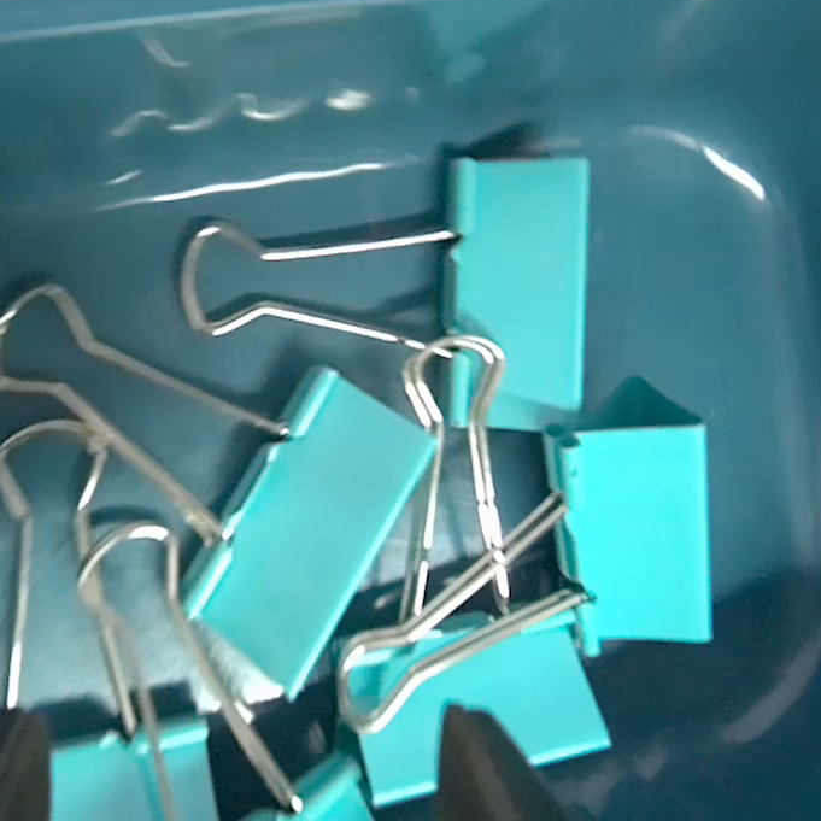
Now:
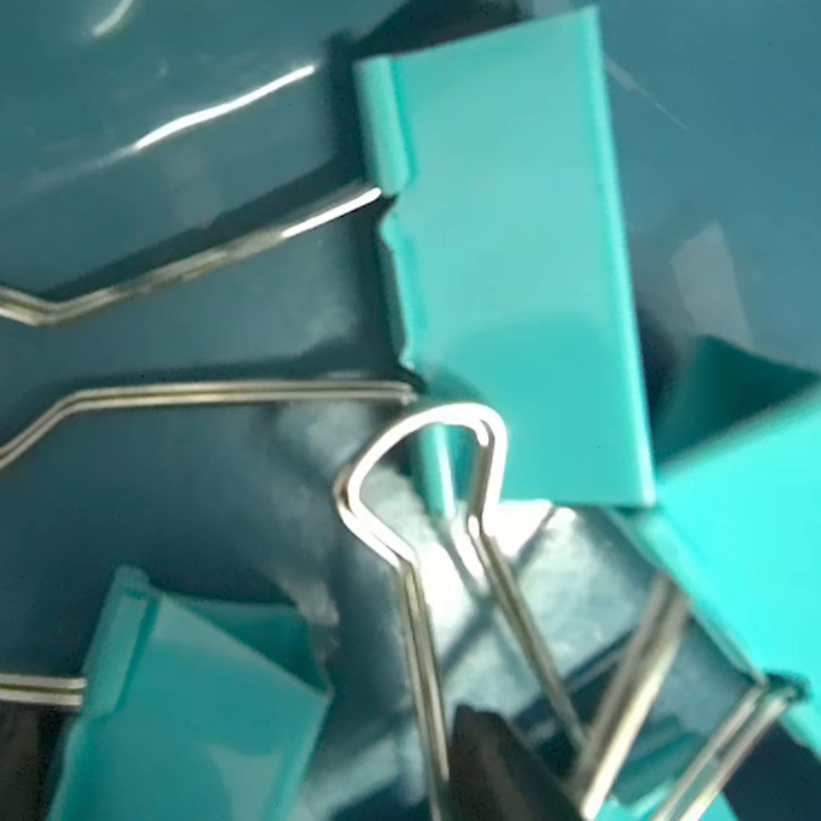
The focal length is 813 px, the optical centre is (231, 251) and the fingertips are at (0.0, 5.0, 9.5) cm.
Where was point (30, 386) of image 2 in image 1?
[239, 292]
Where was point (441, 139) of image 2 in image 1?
[493, 212]
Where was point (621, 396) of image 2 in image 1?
[573, 376]
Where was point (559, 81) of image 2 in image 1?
[563, 196]
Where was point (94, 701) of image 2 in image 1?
[293, 430]
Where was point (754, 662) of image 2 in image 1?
[573, 573]
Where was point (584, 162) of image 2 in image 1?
[569, 241]
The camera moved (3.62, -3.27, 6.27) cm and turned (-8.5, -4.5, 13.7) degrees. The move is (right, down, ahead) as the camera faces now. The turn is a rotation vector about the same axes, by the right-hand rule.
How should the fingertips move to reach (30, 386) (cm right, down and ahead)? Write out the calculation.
In image 1: (239, 292)
Lens distortion: small
Without the rotation = (239, 292) rotated by (8.5, 4.5, -13.7) degrees = (298, 161)
Shift in x = 298 - 30 = 268 px
Pixels from centre = 298 - 231 = 67 px
Depth = (focal length * move right - pixels from centre * move ahead) / shift = (813 * 3.62 - 67 * 6.27) / 268 = (2943.06 - 420.09) / 268 = 2522.97 / 268 = 9.4 cm
Right of the camera = (x - centre x) * depth / focal length = (30 - 231) * 9.4 / 813 = -2.3 cm
Down from the camera = (y - centre y) * depth / focal length = (386 - 251) * 9.4 / 813 = 1.6 cm
Offset = (right, down, depth) - fingertips = (-2.3, 1.6, 9.4) - (0.0, 5.0, 9.5) = (-2.3, -3.4, -0.1) cm
Between the fingers? no
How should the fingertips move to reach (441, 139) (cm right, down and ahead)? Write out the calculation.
In image 1: (493, 212)
Lens distortion: small
Without the rotation = (493, 212) rotated by (8.5, 4.5, -13.7) degrees = (540, 15)
Shift in y = 15 - 139 = -124 px
Pixels from centre = 15 - 251 = -236 px
Depth = (focal length * move down - pixels from centre * move ahead) / shift = (813 * (-3.27) - (-236) * 6.27) / (-124) = (-2658.51 - (-1479.72)) / (-124) = -1178.79 / (-124) = 9.5 cm
Right of the camera = (x - centre x) * depth / focal length = (441 - 231) * 9.5 / 813 = 2.5 cm
Down from the camera = (y - centre y) * depth / focal length = (139 - 251) * 9.5 / 813 = -1.3 cm
Offset = (right, down, depth) - fingertips = (2.5, -1.3, 9.5) - (0.0, 5.0, 9.5) = (2.5, -6.3, 0.0) cm
Between the fingers? no
